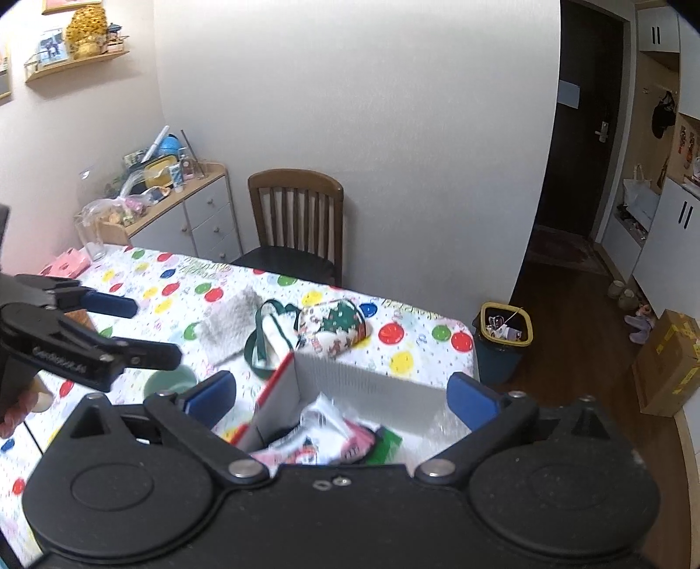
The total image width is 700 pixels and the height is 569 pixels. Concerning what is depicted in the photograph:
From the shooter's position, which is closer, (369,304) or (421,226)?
(369,304)

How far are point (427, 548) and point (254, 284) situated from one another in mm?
674

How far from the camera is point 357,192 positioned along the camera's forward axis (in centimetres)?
122.0

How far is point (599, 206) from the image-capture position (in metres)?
2.113

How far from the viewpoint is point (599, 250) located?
2143 mm

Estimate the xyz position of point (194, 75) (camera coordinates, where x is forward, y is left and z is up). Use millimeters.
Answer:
(1044, 632, 951)

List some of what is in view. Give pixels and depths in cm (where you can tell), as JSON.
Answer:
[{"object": "wooden chair", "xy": [295, 219], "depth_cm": 134.0}, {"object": "mint mug", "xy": [169, 385]}, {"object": "grey knitted cloth", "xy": [232, 324], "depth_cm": 54.0}, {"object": "yellow-rimmed bin", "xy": [505, 341], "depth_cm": 113.0}, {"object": "panda-print wipes pack", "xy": [323, 430], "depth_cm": 32.0}, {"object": "red cardboard box", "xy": [275, 385], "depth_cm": 36.3}]

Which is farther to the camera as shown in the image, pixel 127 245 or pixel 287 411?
pixel 127 245

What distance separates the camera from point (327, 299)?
0.632m

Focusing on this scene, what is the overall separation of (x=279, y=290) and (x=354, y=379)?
329mm

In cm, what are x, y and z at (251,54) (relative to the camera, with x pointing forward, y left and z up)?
(95.0, 34.8, 93.2)

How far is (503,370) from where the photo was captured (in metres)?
1.228

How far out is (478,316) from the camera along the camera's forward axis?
4.207 ft

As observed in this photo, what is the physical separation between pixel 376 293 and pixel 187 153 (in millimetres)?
1068

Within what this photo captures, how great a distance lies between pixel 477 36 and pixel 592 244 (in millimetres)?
2371

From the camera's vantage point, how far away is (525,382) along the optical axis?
4.284ft

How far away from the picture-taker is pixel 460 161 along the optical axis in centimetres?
102.4

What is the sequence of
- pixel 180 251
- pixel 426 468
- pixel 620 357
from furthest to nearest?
pixel 620 357, pixel 180 251, pixel 426 468
